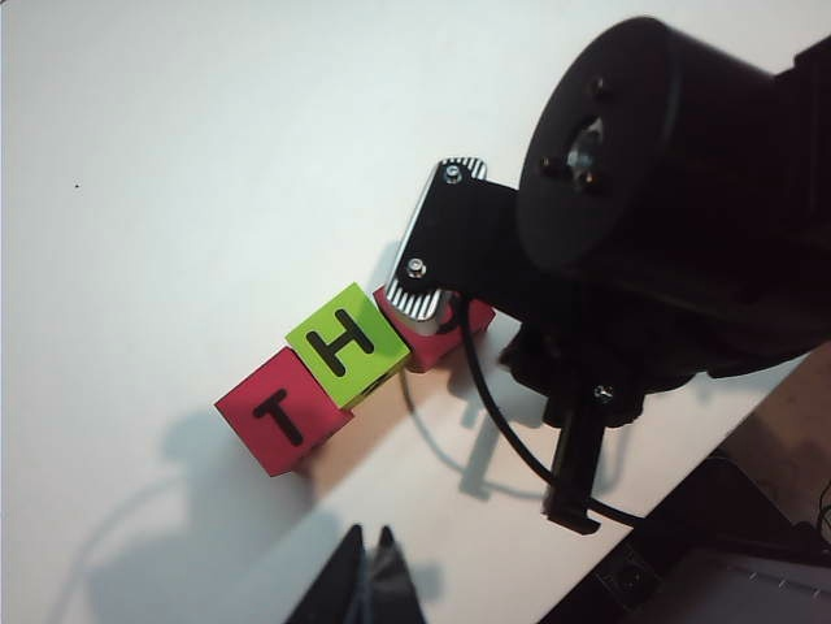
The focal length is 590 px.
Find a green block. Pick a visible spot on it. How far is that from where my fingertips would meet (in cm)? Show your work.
Where the fingertips would meet: pixel (368, 550), depth ~ 9.5 cm
Green block: pixel (344, 343), depth ~ 32.9 cm
Forward = object depth - fingertip depth = 32.9 - 9.5 = 23.4 cm
Right of the fingertips ~ -3.7 cm
Down from the fingertips ~ -2.1 cm
Distance = sqrt(forward**2 + right**2 + down**2) = sqrt(23.4**2 + (-3.7)**2 + (-2.1)**2) = 23.8 cm
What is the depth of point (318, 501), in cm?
36.2
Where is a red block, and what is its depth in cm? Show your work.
Location: (278, 410)
Edge pixels: (251, 373), (312, 446)
Apparent size = sqrt((312 - 251)**2 + (446 - 373)**2) = 95 px
Physical size ~ 5.2 cm
Distance = focal length * physical size / apparent size = 590 * 5.2 / 95 = 32.3 cm
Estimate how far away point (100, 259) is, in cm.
39.1
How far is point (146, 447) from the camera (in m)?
0.369
